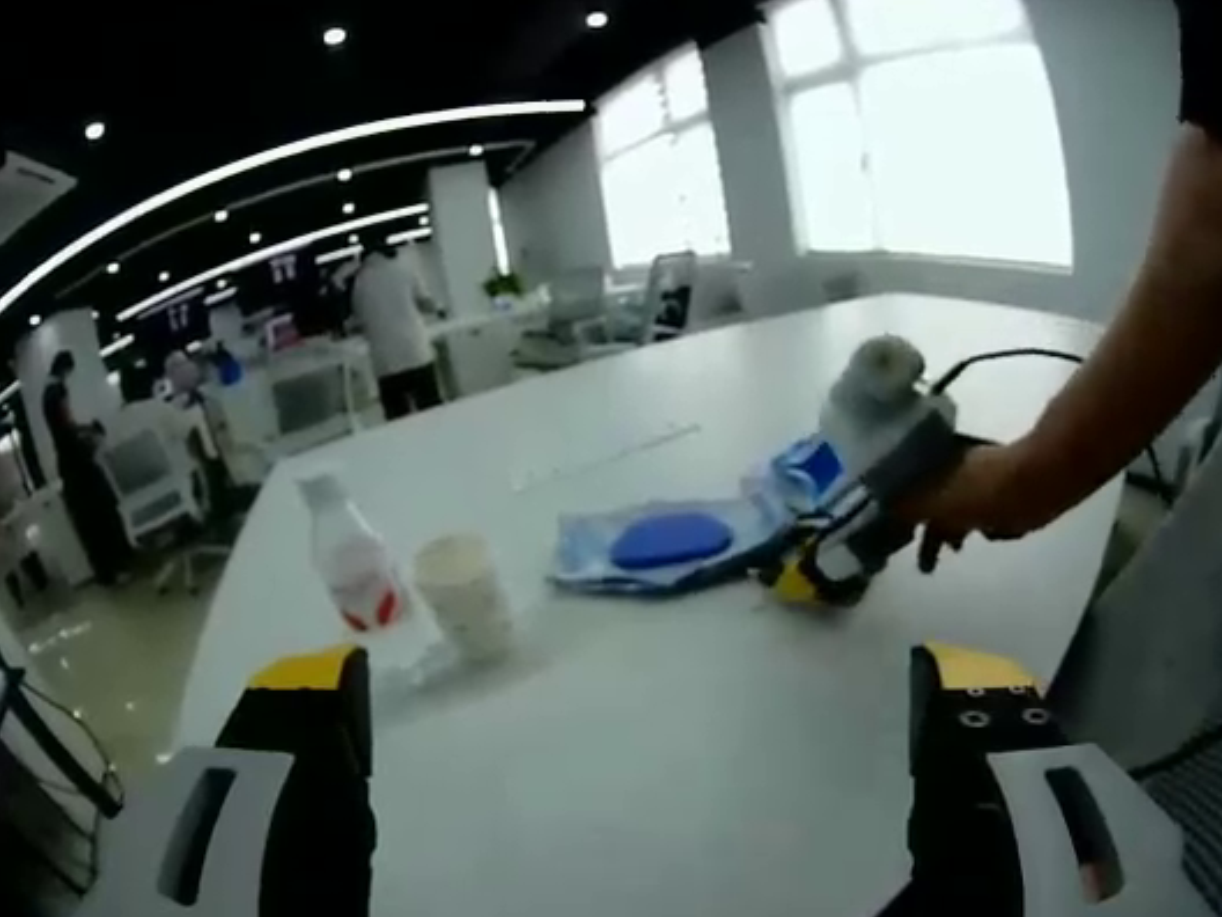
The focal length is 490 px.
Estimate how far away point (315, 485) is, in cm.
26.3
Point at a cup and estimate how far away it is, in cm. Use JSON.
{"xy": [466, 593], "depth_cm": 30.9}
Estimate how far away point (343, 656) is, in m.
0.090
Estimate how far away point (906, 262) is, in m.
2.132
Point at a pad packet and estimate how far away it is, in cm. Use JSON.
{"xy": [663, 547], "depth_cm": 42.7}
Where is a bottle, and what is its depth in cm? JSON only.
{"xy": [355, 556], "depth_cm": 27.6}
